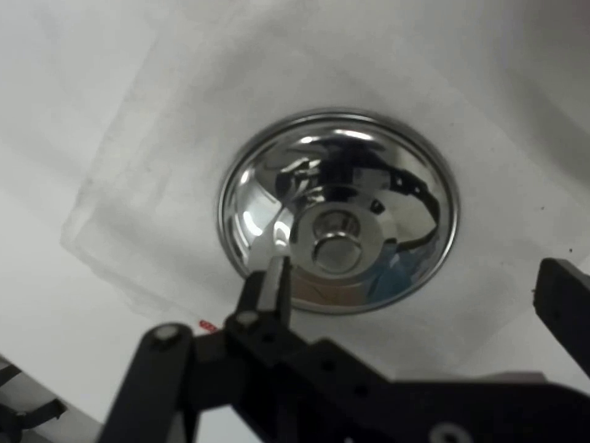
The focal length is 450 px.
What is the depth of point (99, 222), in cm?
19.1
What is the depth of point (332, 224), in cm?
16.7
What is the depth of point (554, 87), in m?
0.158
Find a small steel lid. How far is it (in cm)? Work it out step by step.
Position in the image: (345, 185)
Endpoints: (217, 212), (458, 212)
Apparent span = 458 - 217 = 241 px
Real span ~ 9.2 cm
Distance from the camera = focal length * real span / apparent span = 450 * 9.2 / 241 = 17.2 cm
